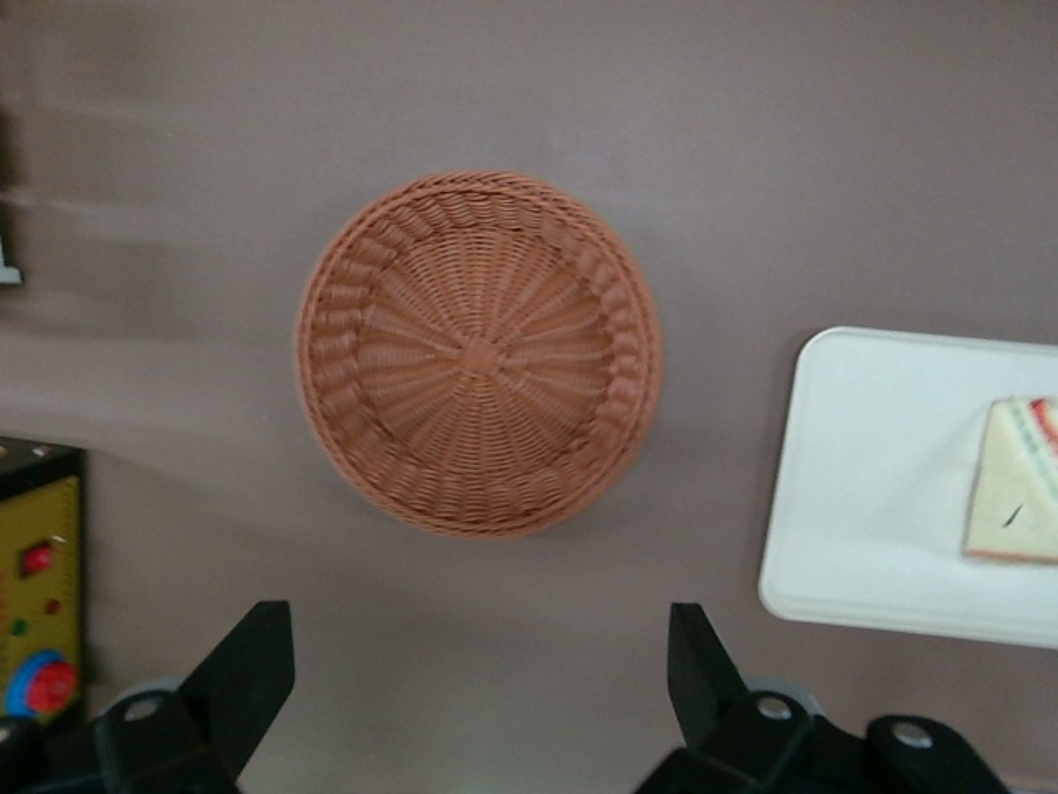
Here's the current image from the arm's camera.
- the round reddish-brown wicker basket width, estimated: 291mm.
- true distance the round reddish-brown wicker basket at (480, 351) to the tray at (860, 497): 359mm.
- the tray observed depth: 566mm.
